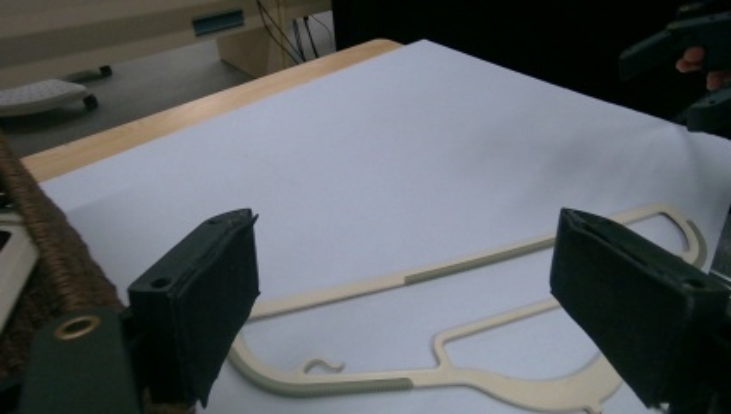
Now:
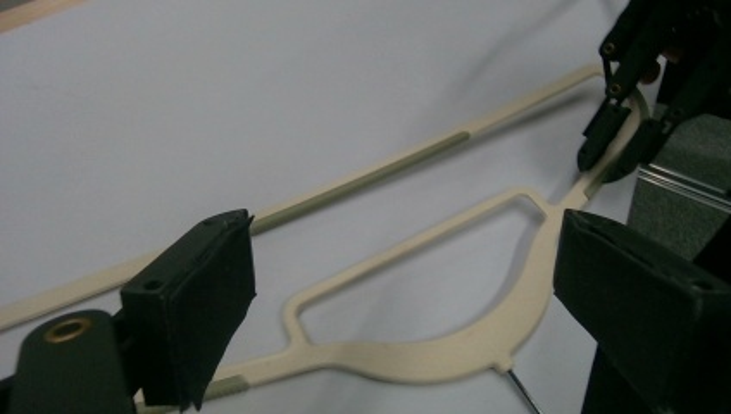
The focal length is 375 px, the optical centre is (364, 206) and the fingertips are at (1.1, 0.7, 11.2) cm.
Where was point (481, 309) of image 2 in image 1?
[577, 367]
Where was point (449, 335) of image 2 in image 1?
[553, 380]
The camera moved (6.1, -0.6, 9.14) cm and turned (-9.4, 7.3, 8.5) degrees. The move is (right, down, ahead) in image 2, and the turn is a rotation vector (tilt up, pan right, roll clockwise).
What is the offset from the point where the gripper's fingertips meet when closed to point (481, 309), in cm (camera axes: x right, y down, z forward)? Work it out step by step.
In image 1: (577, 367)
Lens distortion: small
Without the rotation = (577, 367) rotated by (9.4, -7.3, -8.5) degrees = (524, 265)
Disparity in y = 265 - 309 = -44 px
Pixels from centre = 265 - 206 = 59 px
Depth = (focal length * move down - pixels from centre * move ahead) / disparity = (375 * (-0.6) - 59 * 9.14) / (-44) = (-225 - 539.26) / (-44) = -764.26 / (-44) = 17.4 cm
Right of the camera = (x - centre x) * depth / focal length = (481 - 364) * 17.4 / 375 = 5.4 cm
Down from the camera = (y - centre y) * depth / focal length = (309 - 206) * 17.4 / 375 = 4.8 cm
From the fingertips = (right, down, depth) - fingertips = (5.4, 4.8, 17.4) - (1.1, 0.7, 11.2) = (4.3, 4.1, 6.2) cm
Would closing now pinch that exact spot? no
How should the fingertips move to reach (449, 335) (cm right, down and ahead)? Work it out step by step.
In image 1: (553, 380)
Lens distortion: small
Without the rotation = (553, 380) rotated by (9.4, -7.3, -8.5) degrees = (505, 280)
Disparity in x = 505 - 449 = 56 px
Pixels from centre = 505 - 364 = 141 px
Depth = (focal length * move right - pixels from centre * move ahead) / disparity = (375 * 6.1 - 141 * 9.14) / 56 = (2287.5 - 1288.74) / 56 = 998.76 / 56 = 17.8 cm
Right of the camera = (x - centre x) * depth / focal length = (449 - 364) * 17.8 / 375 = 4.0 cm
Down from the camera = (y - centre y) * depth / focal length = (335 - 206) * 17.8 / 375 = 6.1 cm
From the fingertips = (right, down, depth) - fingertips = (4.0, 6.1, 17.8) - (1.1, 0.7, 11.2) = (2.9, 5.4, 6.6) cm
Would closing now pinch that exact spot? no
